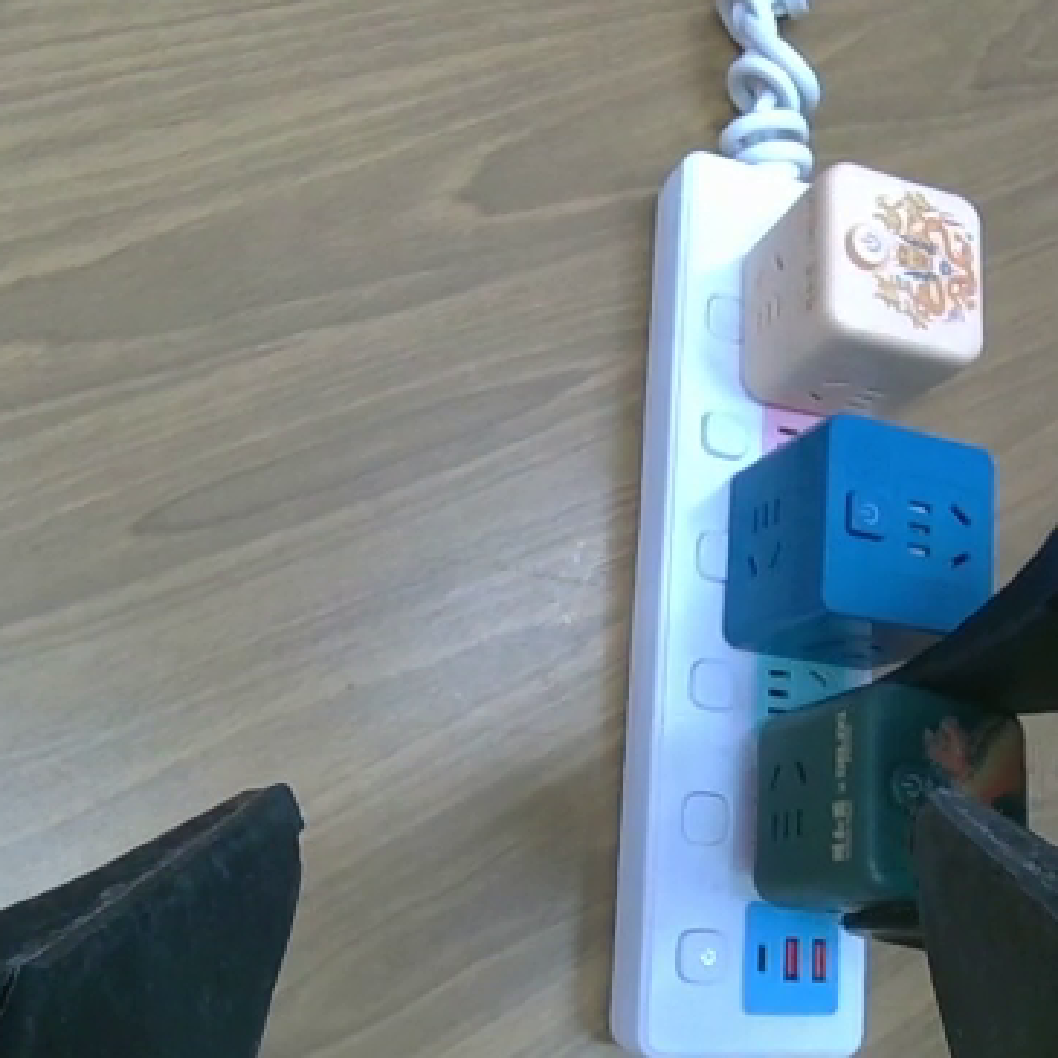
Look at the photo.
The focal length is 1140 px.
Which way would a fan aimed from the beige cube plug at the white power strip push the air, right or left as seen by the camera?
Left
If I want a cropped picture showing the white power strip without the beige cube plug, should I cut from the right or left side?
Right
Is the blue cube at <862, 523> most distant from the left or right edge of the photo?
Left
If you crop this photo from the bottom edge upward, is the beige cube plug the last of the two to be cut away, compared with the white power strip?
Yes
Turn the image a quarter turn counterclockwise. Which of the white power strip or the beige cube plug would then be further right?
The white power strip
